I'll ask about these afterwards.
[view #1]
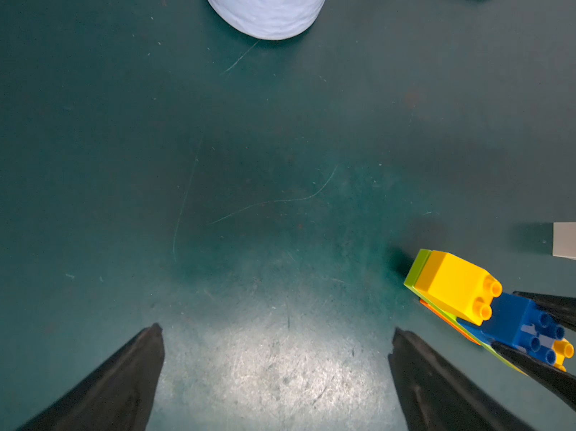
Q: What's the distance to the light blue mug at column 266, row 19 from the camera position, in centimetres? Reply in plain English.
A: 16.6 cm or so.
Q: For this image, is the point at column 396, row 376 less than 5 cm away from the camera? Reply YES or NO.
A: NO
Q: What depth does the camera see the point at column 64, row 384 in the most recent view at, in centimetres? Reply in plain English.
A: That's 14.7 cm.
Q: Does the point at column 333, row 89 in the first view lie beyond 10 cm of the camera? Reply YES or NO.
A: YES
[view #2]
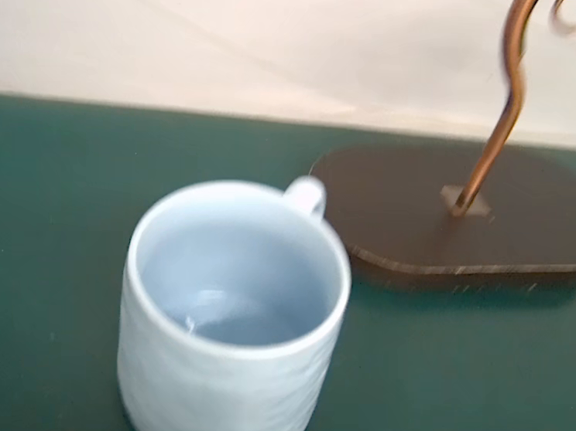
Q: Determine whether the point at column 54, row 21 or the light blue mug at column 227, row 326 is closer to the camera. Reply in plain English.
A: That would be the light blue mug at column 227, row 326.
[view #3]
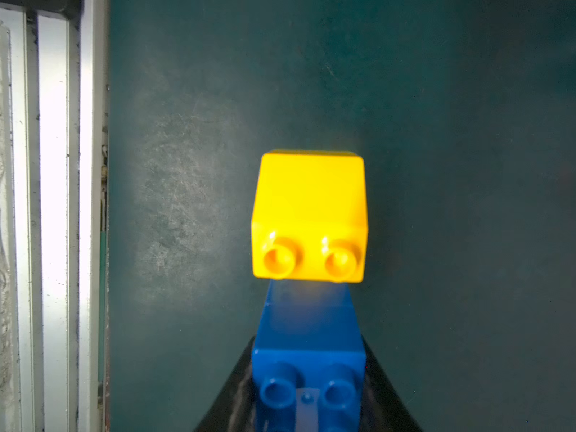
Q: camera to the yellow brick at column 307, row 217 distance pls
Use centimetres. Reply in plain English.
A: 7.9 cm or so.
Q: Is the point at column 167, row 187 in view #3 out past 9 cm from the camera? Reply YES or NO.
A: YES
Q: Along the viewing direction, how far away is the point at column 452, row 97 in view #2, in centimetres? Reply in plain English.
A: Roughly 46.4 cm from the viewpoint.
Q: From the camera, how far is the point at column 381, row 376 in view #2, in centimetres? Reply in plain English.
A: Somewhere near 29.1 cm.
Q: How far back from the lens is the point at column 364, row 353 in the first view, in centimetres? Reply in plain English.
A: Roughly 19.7 cm.
